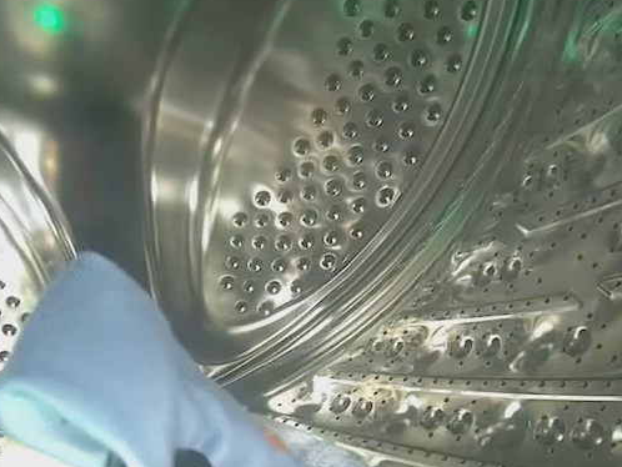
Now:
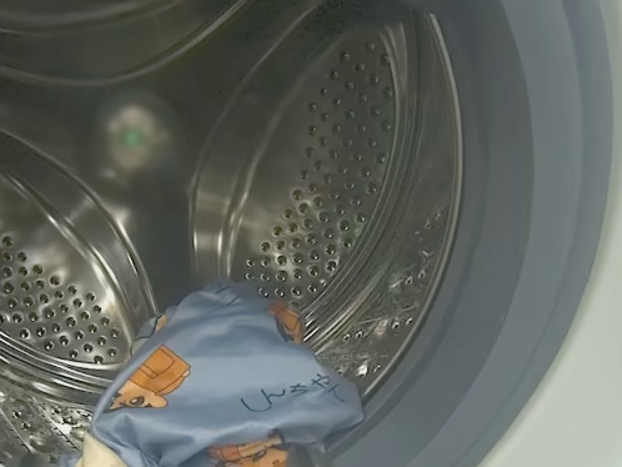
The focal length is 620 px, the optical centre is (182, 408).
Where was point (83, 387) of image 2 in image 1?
out of view
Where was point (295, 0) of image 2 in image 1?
out of view
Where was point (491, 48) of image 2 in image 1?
out of view
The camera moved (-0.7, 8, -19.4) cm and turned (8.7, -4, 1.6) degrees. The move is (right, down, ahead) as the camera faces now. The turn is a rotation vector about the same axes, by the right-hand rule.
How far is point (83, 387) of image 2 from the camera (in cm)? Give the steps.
In image 1: out of view, so can't triangulate
Estimated depth ≈ 60.8 cm
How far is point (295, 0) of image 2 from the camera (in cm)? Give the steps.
In image 1: out of view, so can't triangulate
Estimated depth ≈ 46.3 cm
